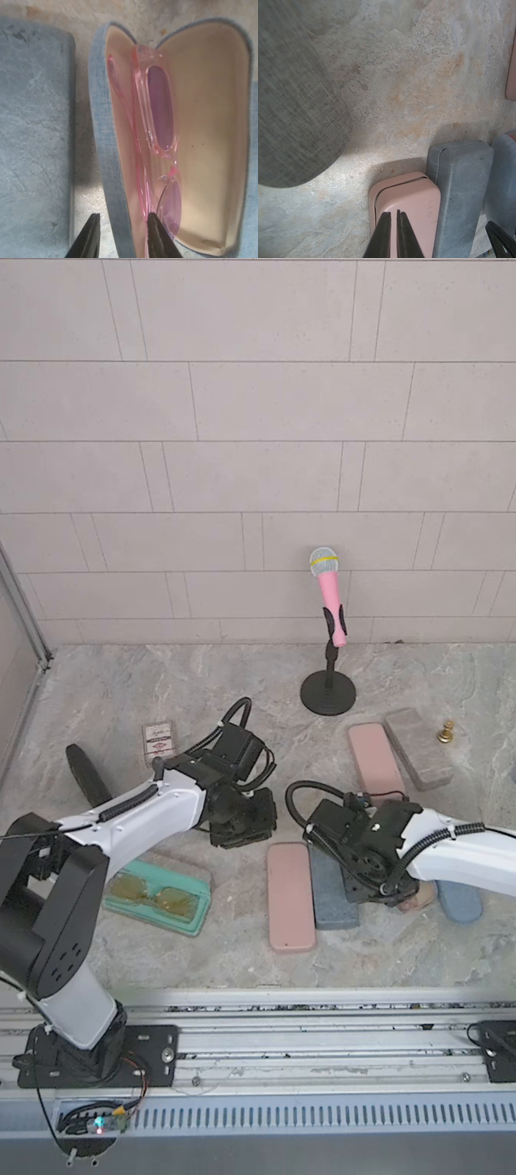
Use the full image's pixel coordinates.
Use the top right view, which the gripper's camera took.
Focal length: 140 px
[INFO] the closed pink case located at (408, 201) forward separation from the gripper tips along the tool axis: 2.7cm
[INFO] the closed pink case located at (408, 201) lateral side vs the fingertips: Right
